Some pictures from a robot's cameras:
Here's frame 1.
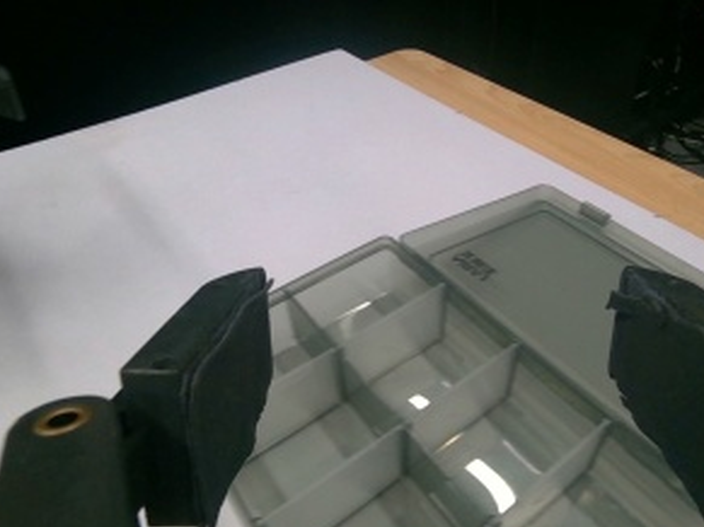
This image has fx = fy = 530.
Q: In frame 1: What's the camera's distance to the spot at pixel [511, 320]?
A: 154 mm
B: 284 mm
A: B
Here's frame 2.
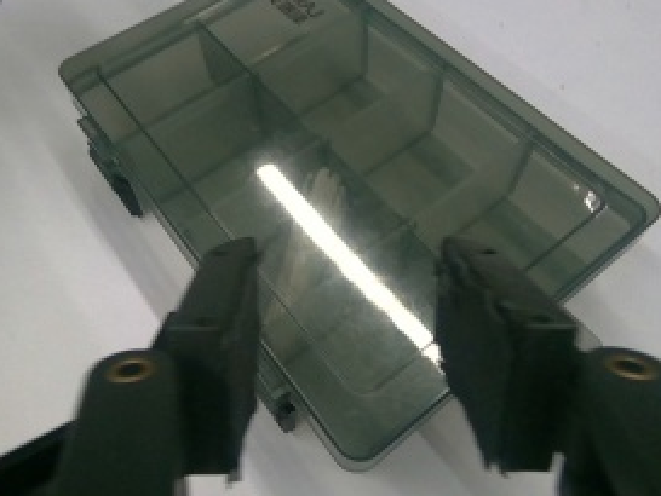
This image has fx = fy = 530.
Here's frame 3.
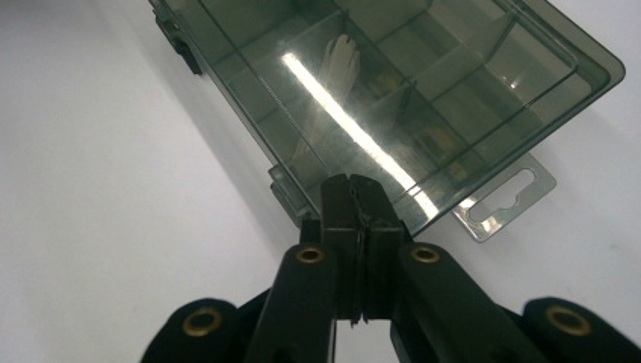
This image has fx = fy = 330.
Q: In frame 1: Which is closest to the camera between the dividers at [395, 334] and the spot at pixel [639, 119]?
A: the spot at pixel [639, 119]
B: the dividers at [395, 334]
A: B
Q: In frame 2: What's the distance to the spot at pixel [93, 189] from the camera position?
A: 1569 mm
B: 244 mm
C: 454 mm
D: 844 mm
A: B
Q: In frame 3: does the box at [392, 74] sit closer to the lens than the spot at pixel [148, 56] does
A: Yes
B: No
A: A
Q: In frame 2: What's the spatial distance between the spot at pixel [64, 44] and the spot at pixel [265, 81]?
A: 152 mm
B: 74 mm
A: A
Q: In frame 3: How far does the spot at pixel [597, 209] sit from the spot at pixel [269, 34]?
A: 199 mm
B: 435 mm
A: A
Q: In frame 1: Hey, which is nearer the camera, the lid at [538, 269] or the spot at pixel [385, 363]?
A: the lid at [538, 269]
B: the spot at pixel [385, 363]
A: B
